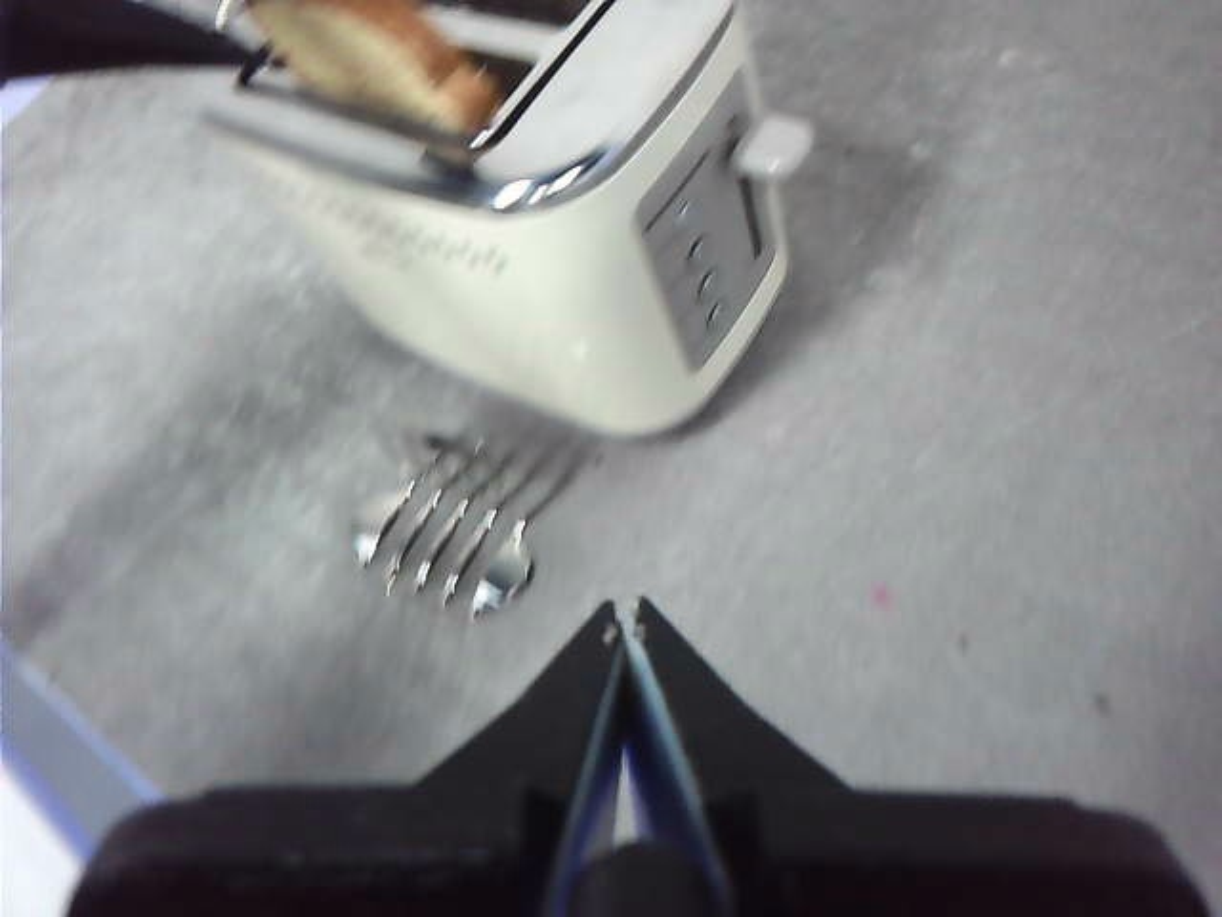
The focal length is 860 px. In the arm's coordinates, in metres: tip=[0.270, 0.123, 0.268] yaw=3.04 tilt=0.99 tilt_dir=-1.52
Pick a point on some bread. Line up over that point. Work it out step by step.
Bread: at (371, 56)
Going straight down, the gripper lands at: (775, 903)
Error right in the image ≈ -0.111 m
Error up in the image ≈ 0.263 m
Image right, in the arm's axes = (cos(yaw), sin(yaw)) = (cos(3.04), sin(3.04)) = (-0.995, 0.101)
Image up, in the arm's axes = (-sin(yaw), cos(yaw)) = (-0.101, -0.995)
Move = error right · image right + error up · image up = -0.111 · (-0.995, 0.101) + 0.263 · (-0.101, -0.995) = (0.084, -0.273) m
Target = tip + move = (0.270, 0.123) + (0.084, -0.273) = (0.354, -0.150) m
Distance to move = √(0.084² + (-0.273)²) = 0.286 m
Lined up before the move (within 0.02 m)? 0.286 ≥ 0.02, so no
